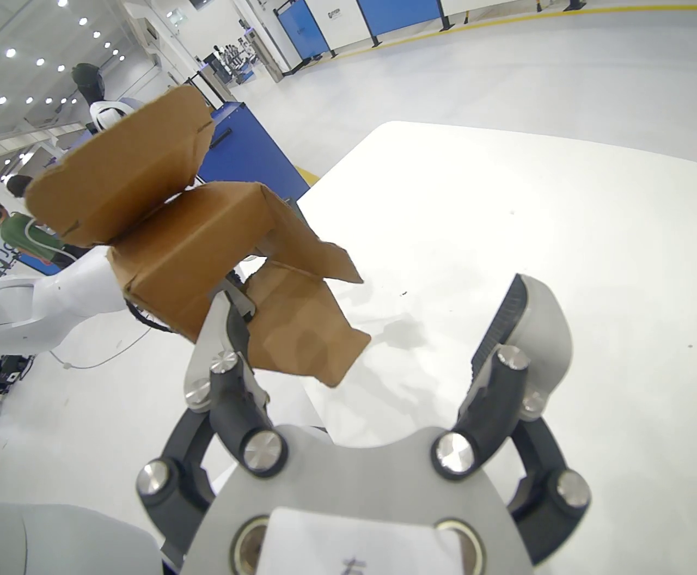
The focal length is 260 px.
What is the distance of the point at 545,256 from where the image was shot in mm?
339

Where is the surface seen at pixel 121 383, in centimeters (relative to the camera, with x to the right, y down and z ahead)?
(-184.0, 88.4, 193.2)

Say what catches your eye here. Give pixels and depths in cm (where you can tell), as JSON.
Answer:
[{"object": "carton", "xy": [186, 261]}, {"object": "bench", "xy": [491, 191], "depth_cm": 44.2}]

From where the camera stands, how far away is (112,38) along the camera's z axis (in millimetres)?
4358

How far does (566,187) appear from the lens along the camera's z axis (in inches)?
14.96

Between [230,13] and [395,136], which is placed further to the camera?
[230,13]

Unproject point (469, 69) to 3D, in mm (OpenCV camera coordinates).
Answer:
(1010, -1751, 2181)

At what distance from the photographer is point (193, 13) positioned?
4735 millimetres

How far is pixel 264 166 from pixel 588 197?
1.401 meters

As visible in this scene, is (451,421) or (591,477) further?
(451,421)

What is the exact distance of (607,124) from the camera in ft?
3.969

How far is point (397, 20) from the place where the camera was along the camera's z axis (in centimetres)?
349.2

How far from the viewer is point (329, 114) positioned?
10.276 feet

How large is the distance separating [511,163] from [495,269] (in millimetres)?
227

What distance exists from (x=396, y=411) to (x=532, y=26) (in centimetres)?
333.2

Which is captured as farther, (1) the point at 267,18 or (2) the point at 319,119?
(1) the point at 267,18

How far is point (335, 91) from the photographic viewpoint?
356.5 centimetres

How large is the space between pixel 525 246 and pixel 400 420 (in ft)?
0.937
